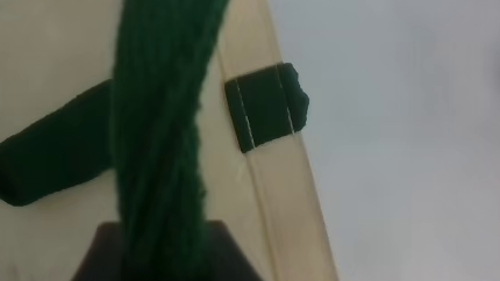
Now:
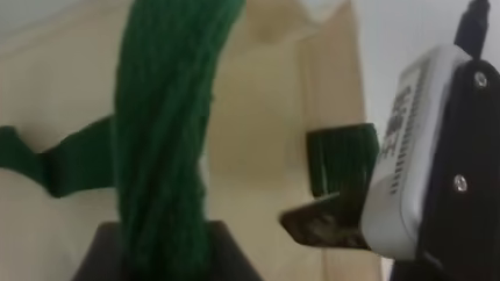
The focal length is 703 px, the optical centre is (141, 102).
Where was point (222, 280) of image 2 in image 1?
on the gripper
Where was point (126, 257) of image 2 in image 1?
on the gripper
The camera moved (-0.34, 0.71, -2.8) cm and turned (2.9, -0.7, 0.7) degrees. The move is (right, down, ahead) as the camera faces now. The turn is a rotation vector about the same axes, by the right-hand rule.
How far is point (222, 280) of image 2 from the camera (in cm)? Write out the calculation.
Match in image 1: it moves with the camera, so can't triangulate
Estimated depth ~ 9.8 cm
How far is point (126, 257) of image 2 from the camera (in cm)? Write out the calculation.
Match in image 1: it moves with the camera, so can't triangulate
Estimated depth ~ 10.3 cm
